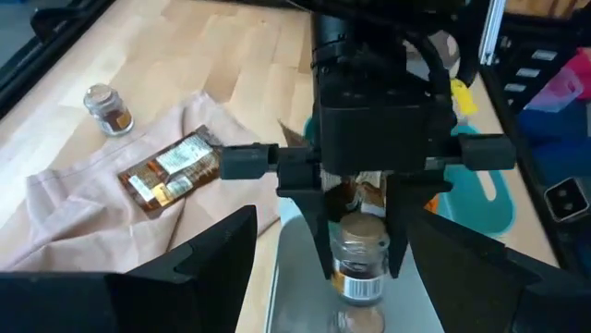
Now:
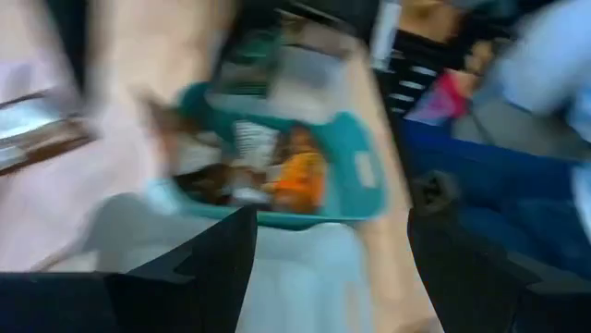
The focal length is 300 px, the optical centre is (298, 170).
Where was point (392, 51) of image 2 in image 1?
[498, 39]
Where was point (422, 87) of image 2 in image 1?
[537, 72]
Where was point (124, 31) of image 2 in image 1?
[243, 67]
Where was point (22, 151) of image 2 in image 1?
[189, 180]
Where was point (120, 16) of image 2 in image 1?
[239, 53]
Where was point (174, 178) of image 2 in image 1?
hidden
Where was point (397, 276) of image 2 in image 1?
hidden
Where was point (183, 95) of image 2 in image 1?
[308, 125]
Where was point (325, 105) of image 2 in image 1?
hidden
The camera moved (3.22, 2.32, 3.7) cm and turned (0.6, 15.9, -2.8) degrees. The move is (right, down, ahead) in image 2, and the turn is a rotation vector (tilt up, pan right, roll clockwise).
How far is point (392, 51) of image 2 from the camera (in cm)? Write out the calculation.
Match in image 1: (498, 39)
Lens distortion: small
With the camera's turn undone = (498, 39) rotated by (-0.6, -15.9, 2.8) degrees = (399, 66)
Parallax in y = 66 - 51 = 15 px
Pixels from centre = 66 - 170 = -104 px
Depth = (focal length · move down - pixels from centre · move ahead) / parallax = (300 · 2.32 - (-104) · 3.7) / 15 = (696 - (-384.8)) / 15 = 1080.8 / 15 = 72.1 cm
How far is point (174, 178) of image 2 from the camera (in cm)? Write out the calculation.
Match in image 1: hidden, so can't triangulate
Depth ≈ 22.7 cm
